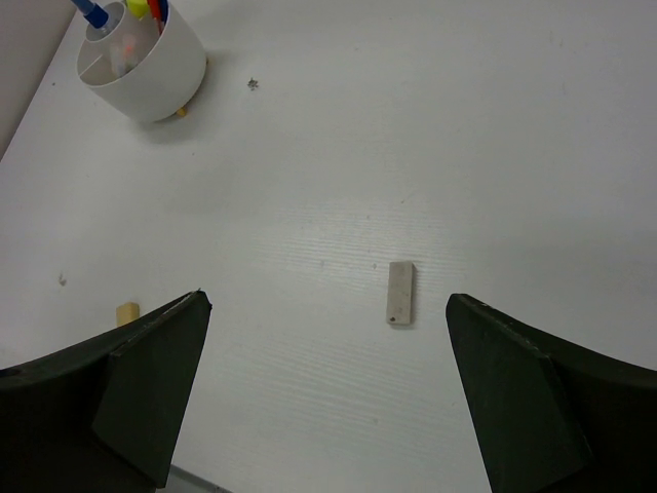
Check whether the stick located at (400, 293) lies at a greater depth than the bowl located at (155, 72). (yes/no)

no

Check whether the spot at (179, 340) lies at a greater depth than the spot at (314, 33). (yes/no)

no

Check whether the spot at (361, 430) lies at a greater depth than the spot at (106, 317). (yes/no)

no

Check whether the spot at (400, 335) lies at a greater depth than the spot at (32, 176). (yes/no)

no

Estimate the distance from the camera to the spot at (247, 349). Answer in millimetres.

389

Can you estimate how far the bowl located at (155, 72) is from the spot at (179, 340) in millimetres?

448

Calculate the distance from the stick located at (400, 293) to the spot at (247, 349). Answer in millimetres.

157

